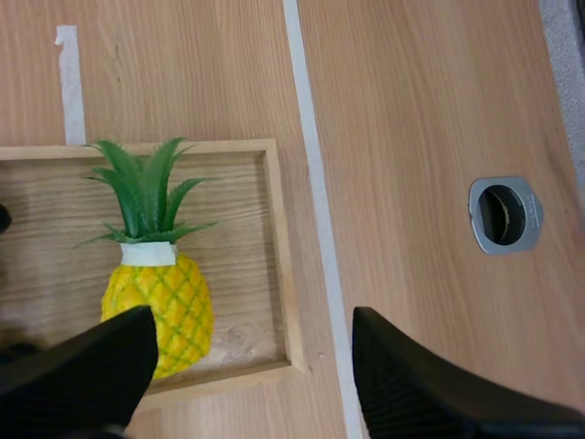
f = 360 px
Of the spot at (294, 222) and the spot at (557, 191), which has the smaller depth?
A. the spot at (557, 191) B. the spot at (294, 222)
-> B
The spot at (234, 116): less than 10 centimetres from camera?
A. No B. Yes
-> A
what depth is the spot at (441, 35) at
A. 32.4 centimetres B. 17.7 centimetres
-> A
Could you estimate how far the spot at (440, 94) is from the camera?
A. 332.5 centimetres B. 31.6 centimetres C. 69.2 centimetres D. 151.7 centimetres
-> B
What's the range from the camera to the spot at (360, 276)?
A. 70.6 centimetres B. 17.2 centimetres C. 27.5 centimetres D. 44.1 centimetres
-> C
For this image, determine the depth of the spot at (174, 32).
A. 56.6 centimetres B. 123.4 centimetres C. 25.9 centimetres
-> C
